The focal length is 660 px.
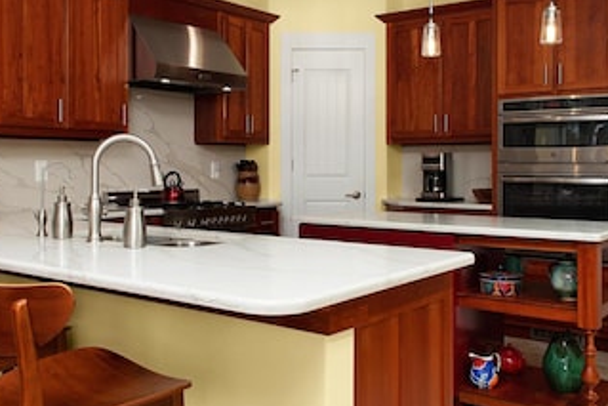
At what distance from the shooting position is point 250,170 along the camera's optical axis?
216 inches

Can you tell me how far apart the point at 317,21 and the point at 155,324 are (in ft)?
13.6

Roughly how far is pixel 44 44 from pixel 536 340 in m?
3.65

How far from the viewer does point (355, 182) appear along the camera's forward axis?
5554 millimetres

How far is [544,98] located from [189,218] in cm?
249

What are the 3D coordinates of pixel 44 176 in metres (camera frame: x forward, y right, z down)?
(3.99, -1.63, -0.17)

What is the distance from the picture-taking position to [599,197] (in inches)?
169

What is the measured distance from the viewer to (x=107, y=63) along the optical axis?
3.97 metres

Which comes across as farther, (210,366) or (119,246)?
(119,246)

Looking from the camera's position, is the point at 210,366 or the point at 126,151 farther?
the point at 126,151

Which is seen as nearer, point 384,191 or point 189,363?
point 189,363

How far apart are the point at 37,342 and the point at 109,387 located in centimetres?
25

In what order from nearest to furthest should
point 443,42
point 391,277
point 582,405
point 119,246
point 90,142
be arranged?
point 391,277, point 119,246, point 582,405, point 90,142, point 443,42

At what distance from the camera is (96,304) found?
1969 mm

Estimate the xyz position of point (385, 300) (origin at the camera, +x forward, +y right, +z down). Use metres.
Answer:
(1.71, 0.20, 0.25)

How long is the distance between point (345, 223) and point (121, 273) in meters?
1.93

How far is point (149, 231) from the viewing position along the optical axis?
2.55 metres

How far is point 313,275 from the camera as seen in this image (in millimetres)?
1524

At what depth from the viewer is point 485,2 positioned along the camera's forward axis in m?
5.09

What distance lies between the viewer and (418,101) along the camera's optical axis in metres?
5.42

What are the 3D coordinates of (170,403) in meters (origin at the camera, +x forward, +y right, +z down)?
(1.43, -0.30, 0.44)

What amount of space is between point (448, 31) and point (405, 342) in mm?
3958

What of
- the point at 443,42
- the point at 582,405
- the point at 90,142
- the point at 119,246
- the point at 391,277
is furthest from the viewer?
the point at 443,42
